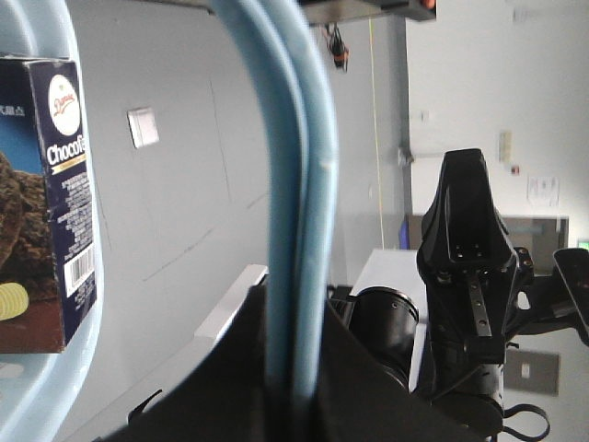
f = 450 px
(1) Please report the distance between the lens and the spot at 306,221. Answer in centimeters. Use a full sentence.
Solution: Along the camera's viewing axis, the spot at 306,221 is 7.8 cm out.
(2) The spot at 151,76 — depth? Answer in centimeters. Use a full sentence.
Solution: The spot at 151,76 lies at roughly 152.0 cm from the camera.
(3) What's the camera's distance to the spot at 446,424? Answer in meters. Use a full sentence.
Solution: Seen from the camera, the spot at 446,424 lies at a depth of 0.065 m.
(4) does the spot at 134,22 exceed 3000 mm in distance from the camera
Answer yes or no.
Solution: No
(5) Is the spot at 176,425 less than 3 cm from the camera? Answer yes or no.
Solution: No
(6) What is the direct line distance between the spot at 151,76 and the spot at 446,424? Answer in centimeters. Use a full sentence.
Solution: The direct distance between the spot at 151,76 and the spot at 446,424 works out to 159.2 cm.
